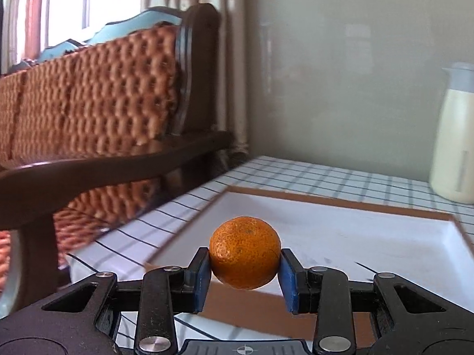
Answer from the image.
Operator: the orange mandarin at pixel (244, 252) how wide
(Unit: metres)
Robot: 0.033 metres
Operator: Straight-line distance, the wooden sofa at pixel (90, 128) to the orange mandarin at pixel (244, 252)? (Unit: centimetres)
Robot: 83.8 centimetres
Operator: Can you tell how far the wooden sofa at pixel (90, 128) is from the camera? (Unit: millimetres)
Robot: 813 millimetres
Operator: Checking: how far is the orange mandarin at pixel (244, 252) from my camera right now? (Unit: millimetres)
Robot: 135 millimetres
